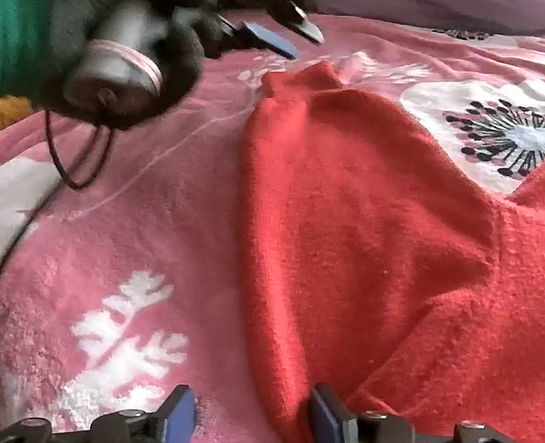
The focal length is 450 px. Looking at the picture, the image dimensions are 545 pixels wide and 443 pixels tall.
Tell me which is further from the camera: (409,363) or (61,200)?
(61,200)

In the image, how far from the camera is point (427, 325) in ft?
0.478

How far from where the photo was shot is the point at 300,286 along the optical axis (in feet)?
0.593

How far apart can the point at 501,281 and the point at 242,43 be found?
0.769ft

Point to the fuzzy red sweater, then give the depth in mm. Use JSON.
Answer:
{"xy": [527, 271], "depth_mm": 158}

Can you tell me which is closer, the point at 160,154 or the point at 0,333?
the point at 0,333

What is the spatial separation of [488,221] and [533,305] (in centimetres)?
4.7

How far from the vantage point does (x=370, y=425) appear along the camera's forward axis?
0.092 metres

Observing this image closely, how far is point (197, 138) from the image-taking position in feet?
1.028

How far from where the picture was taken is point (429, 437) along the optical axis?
0.086 metres

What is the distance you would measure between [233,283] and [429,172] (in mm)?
117

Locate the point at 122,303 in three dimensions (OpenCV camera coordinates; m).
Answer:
(-0.068, 0.036, 0.192)

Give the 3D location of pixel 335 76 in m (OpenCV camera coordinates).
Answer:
(0.054, -0.124, 0.363)

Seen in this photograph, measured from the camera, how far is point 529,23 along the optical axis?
1.809 feet

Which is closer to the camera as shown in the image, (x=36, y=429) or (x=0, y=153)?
(x=36, y=429)

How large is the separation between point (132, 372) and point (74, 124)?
0.297m

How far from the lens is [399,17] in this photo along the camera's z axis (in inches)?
23.94

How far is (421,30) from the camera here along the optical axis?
1.835ft
